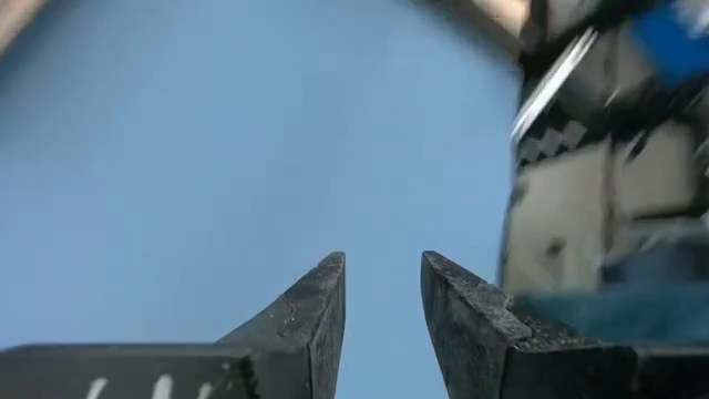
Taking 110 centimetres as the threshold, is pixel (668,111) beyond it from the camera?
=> no
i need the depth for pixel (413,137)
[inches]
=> 18.0 inches
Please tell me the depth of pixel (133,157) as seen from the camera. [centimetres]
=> 30.4 centimetres
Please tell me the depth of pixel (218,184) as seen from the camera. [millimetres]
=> 332 millimetres
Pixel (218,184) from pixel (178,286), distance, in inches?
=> 3.8 inches
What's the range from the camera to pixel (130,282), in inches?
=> 11.1 inches
